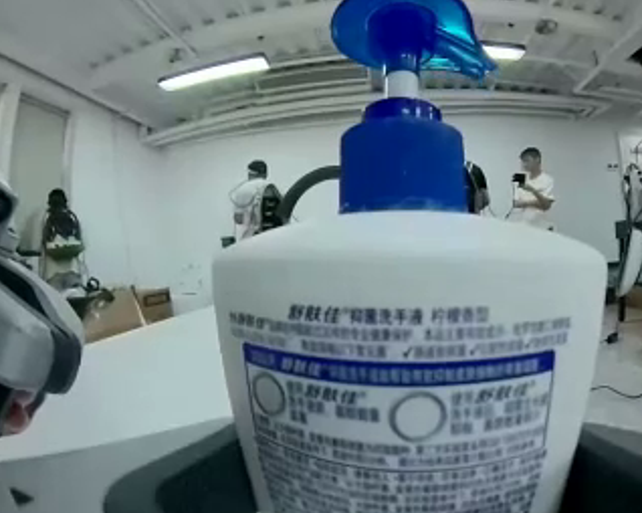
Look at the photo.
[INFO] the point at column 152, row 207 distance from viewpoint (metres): 4.56
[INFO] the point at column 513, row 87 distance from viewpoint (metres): 3.20
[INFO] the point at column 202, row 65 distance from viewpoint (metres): 2.87
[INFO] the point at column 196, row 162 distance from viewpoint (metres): 4.44
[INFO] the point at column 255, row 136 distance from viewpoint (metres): 4.22
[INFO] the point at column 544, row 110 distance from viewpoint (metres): 3.19
